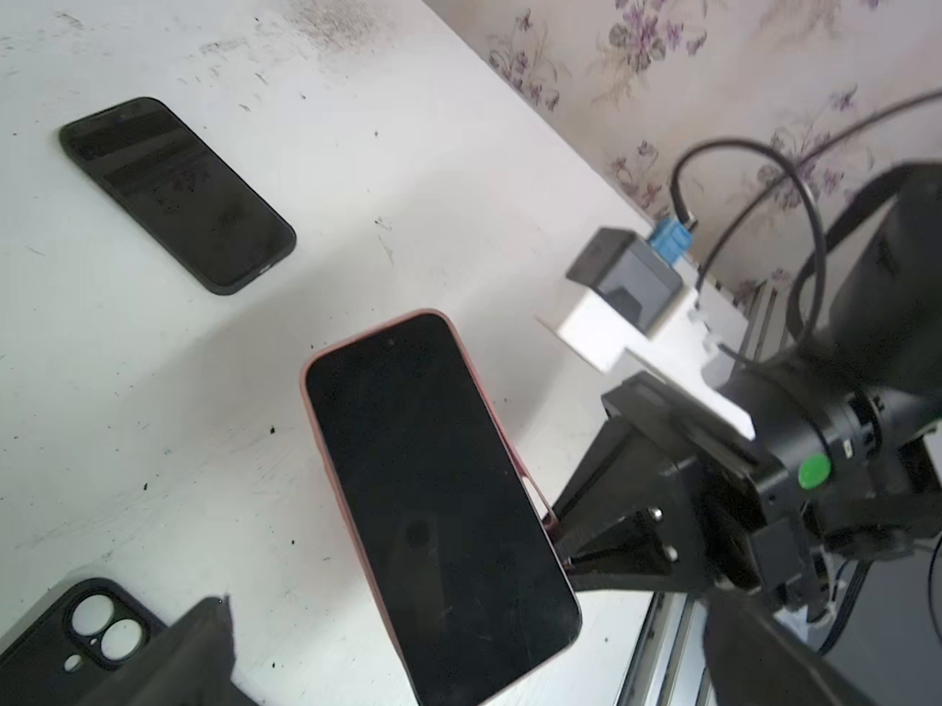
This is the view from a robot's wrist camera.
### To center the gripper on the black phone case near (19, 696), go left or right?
left

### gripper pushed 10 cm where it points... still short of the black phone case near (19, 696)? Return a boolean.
false

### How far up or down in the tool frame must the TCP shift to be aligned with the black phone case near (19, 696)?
13.7 cm down

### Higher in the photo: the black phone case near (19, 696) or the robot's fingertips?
the robot's fingertips

